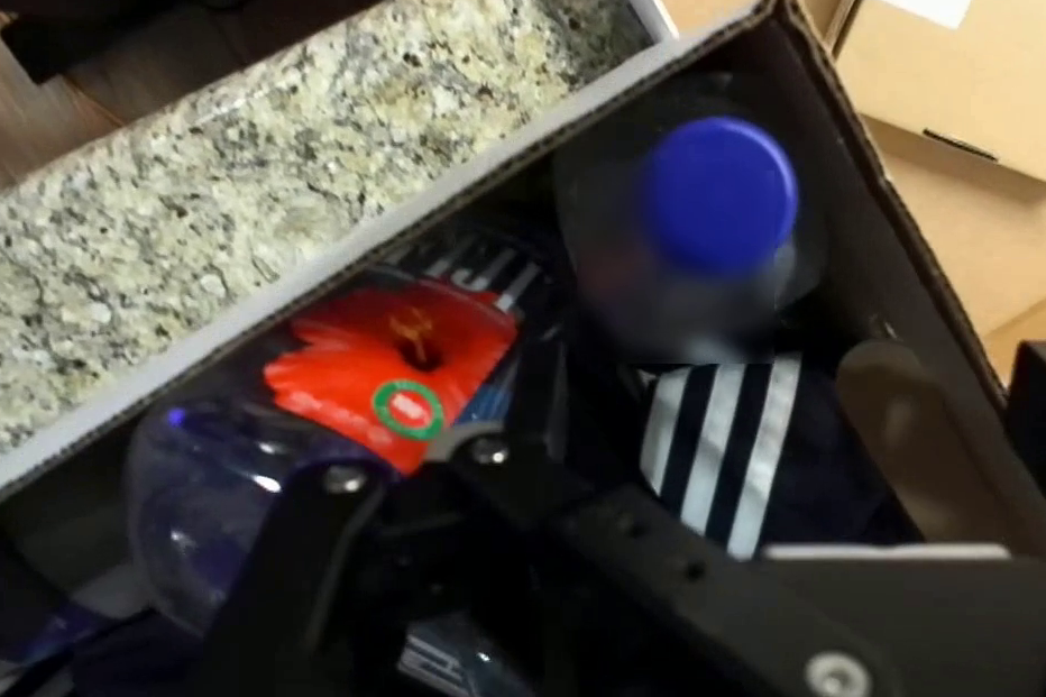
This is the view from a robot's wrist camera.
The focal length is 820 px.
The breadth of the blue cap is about 2.9 cm.
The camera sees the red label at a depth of 18.9 cm.
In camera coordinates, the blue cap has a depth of 15.3 cm.
